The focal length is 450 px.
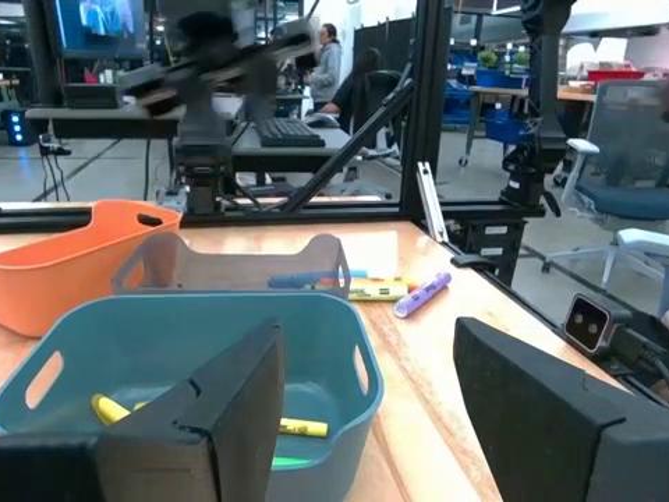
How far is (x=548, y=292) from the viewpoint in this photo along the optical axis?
2.362 m

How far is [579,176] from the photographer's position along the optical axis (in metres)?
2.540

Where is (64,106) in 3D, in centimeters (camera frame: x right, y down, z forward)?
(-61.9, -33.1, 101.7)

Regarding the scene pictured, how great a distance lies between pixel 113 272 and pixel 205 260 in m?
0.090

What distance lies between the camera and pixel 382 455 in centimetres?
30.6

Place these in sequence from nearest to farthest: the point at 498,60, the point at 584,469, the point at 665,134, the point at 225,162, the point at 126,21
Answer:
the point at 584,469
the point at 225,162
the point at 126,21
the point at 665,134
the point at 498,60

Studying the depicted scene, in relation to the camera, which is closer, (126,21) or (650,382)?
(650,382)

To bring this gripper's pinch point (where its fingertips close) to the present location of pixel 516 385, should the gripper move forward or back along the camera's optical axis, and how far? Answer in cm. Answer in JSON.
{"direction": "back", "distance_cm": 3.1}

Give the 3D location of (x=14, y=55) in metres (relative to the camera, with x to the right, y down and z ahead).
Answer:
(-3.109, -1.903, 4.294)

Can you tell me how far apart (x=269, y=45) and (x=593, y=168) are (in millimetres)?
2643

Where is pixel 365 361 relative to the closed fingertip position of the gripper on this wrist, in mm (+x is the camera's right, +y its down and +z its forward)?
(12, 49, 173)

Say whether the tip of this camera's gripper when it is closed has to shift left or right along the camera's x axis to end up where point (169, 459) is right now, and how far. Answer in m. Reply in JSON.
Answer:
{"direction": "left", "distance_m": 0.025}

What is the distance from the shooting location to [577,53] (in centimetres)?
359.2

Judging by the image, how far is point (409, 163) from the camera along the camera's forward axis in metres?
0.788

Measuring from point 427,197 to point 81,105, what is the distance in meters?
0.821

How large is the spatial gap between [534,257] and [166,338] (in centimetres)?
278.9

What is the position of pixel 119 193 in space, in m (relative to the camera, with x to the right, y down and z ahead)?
(-1.544, -0.414, 3.194)

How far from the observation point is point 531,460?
74 mm

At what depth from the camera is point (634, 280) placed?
2.524 metres

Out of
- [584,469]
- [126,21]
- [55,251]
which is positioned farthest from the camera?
[126,21]

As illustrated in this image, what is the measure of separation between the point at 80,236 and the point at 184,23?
0.962 ft

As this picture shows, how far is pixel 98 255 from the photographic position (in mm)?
400

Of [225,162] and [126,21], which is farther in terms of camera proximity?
[126,21]

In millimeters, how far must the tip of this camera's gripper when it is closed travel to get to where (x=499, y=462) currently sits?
39

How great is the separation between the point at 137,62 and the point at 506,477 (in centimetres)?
138.1

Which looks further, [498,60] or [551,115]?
[498,60]

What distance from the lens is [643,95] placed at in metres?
2.382
